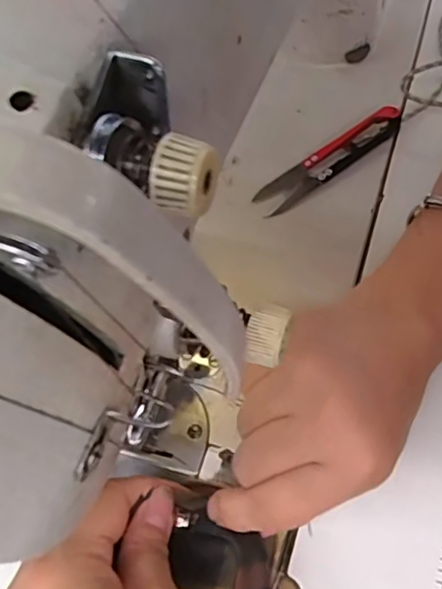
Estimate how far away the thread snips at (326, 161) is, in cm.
35.1
